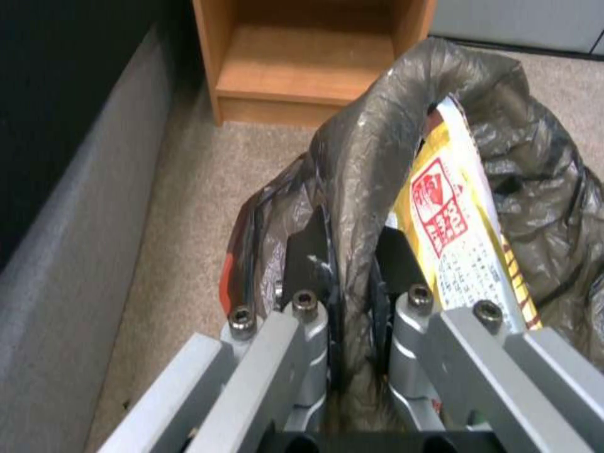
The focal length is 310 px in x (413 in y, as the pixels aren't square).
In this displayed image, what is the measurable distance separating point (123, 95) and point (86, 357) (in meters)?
0.274

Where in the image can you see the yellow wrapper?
(460, 240)

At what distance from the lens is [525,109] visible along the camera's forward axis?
0.594ft

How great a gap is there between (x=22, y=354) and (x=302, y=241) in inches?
12.03

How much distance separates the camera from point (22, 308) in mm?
277

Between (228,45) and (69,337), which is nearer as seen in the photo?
(69,337)

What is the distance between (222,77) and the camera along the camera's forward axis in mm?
612

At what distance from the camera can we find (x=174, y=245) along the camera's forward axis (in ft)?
1.686

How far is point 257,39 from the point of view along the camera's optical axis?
2.216 feet

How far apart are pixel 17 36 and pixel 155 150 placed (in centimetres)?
30.4

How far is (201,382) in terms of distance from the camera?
0.254ft

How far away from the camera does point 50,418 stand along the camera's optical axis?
311 mm

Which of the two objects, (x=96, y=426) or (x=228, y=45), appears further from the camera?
(x=228, y=45)

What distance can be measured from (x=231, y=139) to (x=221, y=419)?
0.604 m

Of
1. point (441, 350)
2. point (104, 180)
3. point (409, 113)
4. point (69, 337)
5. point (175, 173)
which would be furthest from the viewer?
point (175, 173)

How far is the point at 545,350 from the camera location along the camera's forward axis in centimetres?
7.7

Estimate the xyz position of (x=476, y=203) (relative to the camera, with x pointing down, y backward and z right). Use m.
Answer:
(-0.009, -0.155, 0.091)

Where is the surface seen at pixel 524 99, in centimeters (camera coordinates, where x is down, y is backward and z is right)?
(-5.8, -18.0, 13.5)

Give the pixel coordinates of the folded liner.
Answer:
(377, 145)
